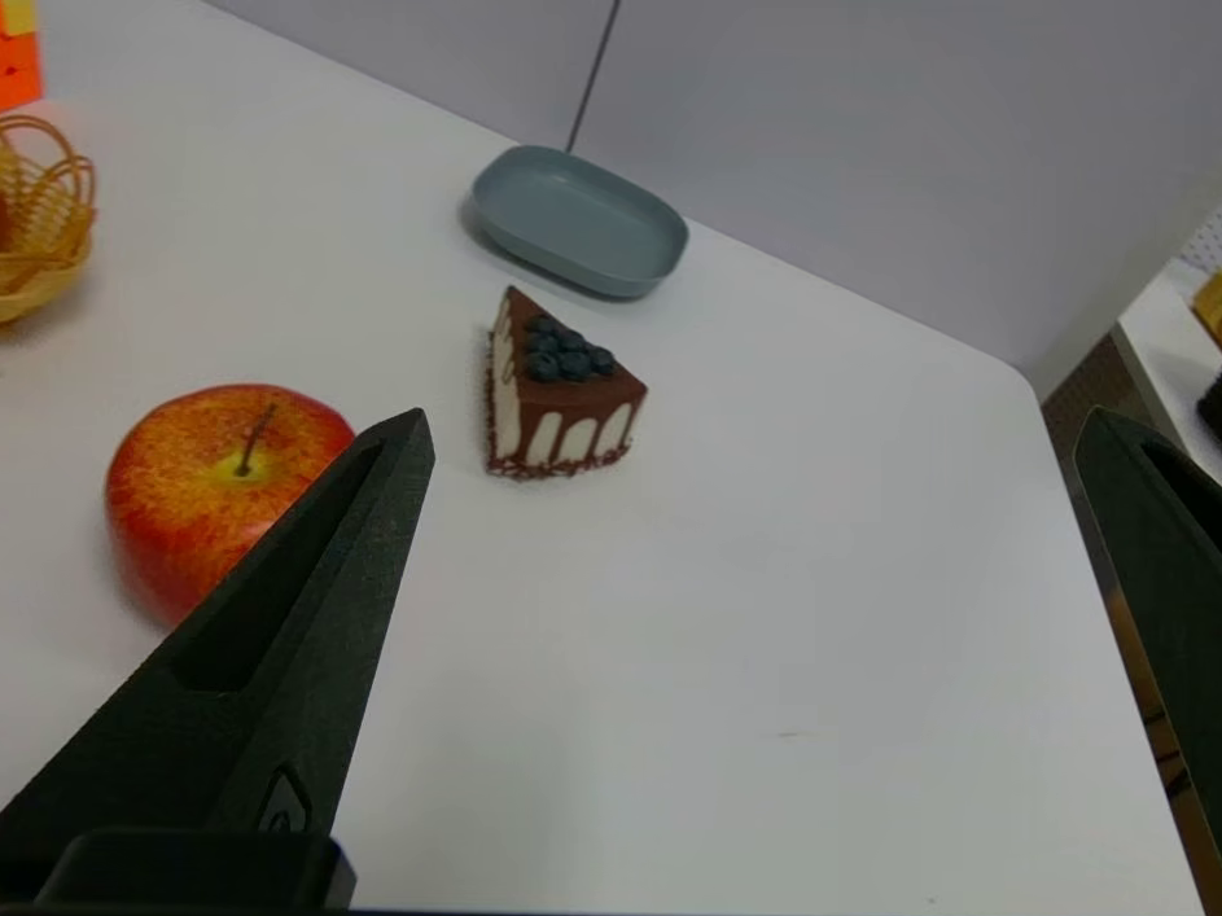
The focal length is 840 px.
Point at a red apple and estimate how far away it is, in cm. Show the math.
Position in the image: (211, 481)
Edge pixels: (120, 564), (286, 389)
Span in the image = sqrt((286 - 120)**2 + (564 - 389)**2) = 241 px
Physical span ~ 7.0 cm
Depth = focal length * physical span / span in the image = 840 * 7.0 / 241 = 24.4 cm
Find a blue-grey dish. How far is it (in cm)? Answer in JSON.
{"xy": [578, 219], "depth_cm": 56.0}
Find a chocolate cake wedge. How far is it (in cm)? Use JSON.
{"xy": [552, 386], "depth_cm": 36.7}
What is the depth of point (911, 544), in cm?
46.2
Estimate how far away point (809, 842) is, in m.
0.313
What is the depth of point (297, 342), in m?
0.390
